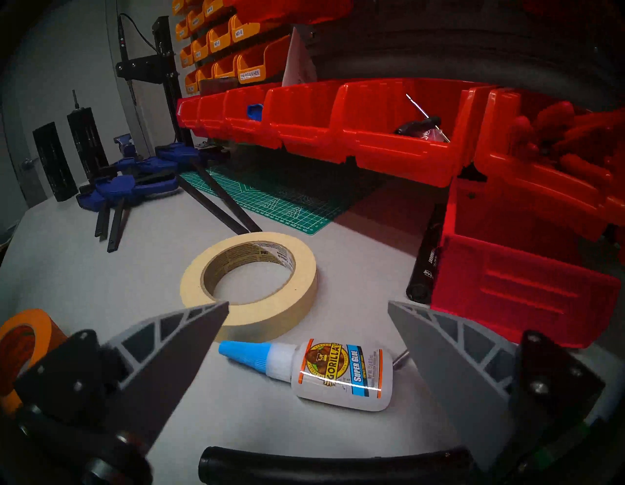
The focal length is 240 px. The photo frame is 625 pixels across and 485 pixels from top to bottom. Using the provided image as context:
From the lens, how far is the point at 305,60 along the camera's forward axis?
303 mm

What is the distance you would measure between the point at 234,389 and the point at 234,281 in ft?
0.333

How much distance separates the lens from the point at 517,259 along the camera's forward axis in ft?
0.390

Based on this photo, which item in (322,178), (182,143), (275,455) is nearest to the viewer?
(275,455)

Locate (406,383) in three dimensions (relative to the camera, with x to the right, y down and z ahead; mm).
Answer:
(60, 88, 136)

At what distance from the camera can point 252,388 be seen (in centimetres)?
14.1

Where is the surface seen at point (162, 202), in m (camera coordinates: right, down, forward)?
(-0.259, -0.069, 0.402)

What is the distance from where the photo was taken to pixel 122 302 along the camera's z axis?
0.207 metres

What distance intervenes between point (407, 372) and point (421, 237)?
161mm

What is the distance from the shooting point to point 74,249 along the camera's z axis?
29.4cm

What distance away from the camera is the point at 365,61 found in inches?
12.80

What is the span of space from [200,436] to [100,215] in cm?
39.0

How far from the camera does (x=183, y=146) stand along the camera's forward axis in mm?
549

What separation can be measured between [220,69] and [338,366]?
1.987 ft

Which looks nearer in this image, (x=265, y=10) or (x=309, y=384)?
(x=309, y=384)

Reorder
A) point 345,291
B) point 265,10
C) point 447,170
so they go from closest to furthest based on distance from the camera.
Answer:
point 447,170 < point 345,291 < point 265,10

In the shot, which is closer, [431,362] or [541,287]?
[431,362]

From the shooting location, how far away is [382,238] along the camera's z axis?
0.266 m

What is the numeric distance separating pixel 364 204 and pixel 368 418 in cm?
26.6

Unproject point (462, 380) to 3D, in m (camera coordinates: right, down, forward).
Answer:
(0.045, 0.041, 0.062)

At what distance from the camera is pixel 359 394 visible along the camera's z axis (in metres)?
0.117

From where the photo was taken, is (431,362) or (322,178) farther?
(322,178)

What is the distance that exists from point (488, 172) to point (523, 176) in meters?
0.020
